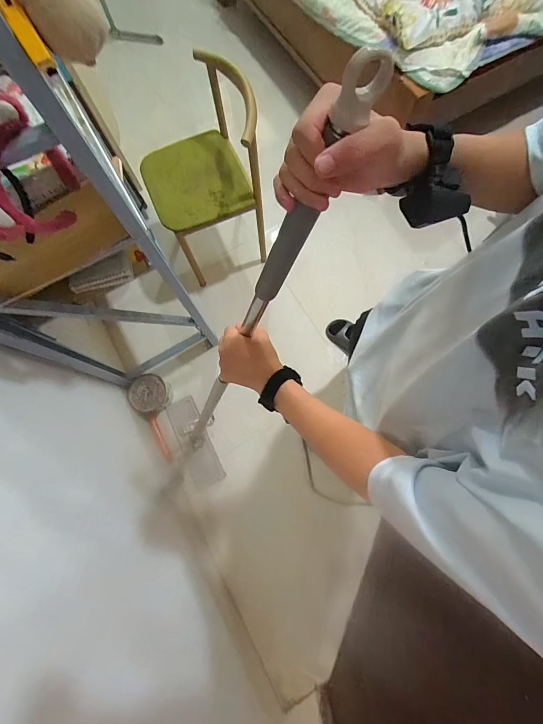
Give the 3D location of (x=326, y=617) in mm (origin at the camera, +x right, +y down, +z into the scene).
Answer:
(201, 898, 1204)

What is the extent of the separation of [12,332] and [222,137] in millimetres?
1006

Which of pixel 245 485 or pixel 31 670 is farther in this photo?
pixel 245 485

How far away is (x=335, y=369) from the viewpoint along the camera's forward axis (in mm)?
1612

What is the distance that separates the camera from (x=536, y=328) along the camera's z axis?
0.24m

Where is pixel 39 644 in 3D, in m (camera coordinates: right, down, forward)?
(-0.346, 0.422, 0.528)

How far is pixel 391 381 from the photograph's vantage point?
43.0cm

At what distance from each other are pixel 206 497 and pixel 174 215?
1.01 meters

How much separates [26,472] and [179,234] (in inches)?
33.30

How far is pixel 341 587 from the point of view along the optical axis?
124.0 centimetres

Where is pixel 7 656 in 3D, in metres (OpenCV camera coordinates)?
(-0.361, 0.403, 0.486)

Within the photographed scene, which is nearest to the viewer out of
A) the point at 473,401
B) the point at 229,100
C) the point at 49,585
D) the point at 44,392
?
the point at 473,401

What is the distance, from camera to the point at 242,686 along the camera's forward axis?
1047 millimetres

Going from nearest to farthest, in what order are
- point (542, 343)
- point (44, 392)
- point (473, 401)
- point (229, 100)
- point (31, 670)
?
1. point (542, 343)
2. point (473, 401)
3. point (31, 670)
4. point (44, 392)
5. point (229, 100)

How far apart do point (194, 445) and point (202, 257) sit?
0.91 meters

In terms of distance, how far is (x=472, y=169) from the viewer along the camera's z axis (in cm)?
30.2

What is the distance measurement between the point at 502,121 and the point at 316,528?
2084 mm

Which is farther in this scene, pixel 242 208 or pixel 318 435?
pixel 242 208

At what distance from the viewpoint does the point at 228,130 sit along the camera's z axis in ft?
3.95

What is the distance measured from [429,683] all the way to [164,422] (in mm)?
1079

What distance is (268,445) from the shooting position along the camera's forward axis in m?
1.32

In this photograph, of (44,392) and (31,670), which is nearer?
(31,670)

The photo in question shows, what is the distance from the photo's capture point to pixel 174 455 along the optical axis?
4.196 feet
